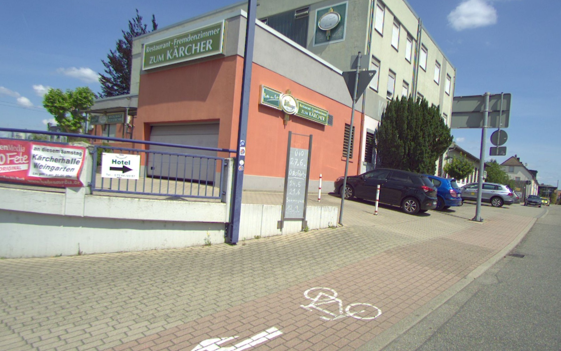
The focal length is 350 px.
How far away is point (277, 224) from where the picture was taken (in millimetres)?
7124

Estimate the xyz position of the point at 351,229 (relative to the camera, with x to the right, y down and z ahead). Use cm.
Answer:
(159, 116, 781)

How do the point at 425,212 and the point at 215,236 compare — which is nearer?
the point at 215,236

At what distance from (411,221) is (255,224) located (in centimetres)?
582

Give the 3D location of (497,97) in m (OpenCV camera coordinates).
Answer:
(8.29, -2.86, 13.56)

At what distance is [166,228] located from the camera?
6.16m

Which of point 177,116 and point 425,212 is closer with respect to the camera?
point 177,116

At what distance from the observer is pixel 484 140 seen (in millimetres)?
13503

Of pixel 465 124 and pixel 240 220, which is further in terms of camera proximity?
pixel 465 124

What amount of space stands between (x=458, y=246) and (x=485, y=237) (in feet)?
7.84

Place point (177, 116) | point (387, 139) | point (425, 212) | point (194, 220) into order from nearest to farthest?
point (194, 220) → point (177, 116) → point (425, 212) → point (387, 139)

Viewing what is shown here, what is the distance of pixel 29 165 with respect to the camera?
19.1ft

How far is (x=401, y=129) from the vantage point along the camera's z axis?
17.8 metres

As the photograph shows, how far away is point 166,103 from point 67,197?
7.80 metres

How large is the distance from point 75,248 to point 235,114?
20.3ft

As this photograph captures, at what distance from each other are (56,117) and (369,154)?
21479 mm

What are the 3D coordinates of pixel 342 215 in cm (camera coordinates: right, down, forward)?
(168, 104, 956)

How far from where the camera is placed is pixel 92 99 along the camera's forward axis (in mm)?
28715

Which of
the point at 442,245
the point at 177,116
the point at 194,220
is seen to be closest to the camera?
the point at 194,220

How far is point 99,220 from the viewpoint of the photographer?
19.4 feet

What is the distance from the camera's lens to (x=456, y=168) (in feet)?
99.5

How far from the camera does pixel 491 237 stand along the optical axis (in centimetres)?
957

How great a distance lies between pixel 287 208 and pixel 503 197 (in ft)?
78.1
